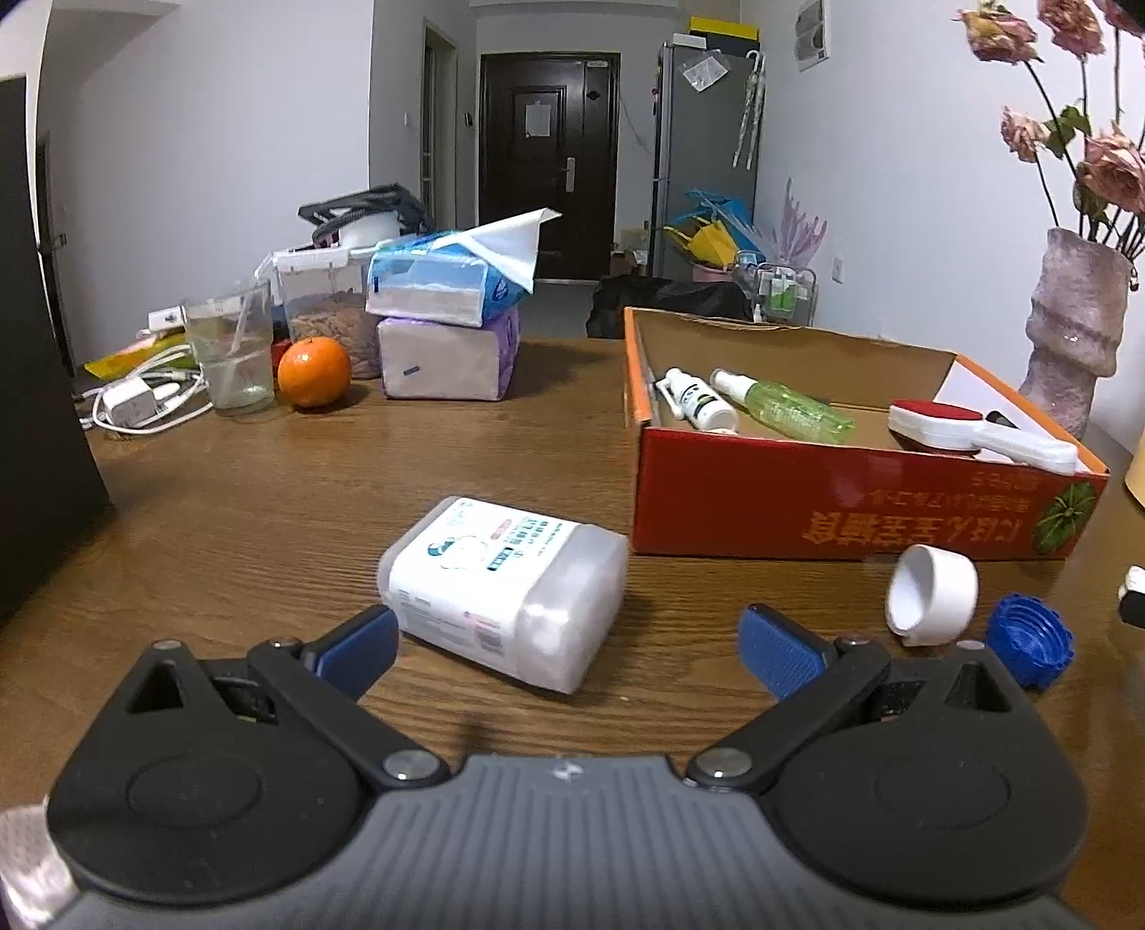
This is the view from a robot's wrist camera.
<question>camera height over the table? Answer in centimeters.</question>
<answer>The camera is at 17.1 centimetres.</answer>
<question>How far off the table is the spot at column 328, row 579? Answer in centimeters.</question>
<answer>Its height is 0.0 centimetres.</answer>
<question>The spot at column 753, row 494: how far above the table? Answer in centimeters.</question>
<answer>It's 4.3 centimetres up.</answer>
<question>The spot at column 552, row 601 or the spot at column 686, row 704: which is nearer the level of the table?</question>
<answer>The spot at column 686, row 704 is lower.</answer>
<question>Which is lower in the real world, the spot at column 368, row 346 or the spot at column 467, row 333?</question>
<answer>The spot at column 368, row 346 is lower.</answer>
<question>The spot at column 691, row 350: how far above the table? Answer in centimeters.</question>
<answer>It's 3.9 centimetres up.</answer>
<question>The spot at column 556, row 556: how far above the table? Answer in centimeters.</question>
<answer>It's 4.4 centimetres up.</answer>
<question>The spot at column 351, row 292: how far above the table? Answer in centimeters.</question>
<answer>It's 8.5 centimetres up.</answer>
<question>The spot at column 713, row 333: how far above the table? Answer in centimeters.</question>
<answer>Its height is 5.6 centimetres.</answer>
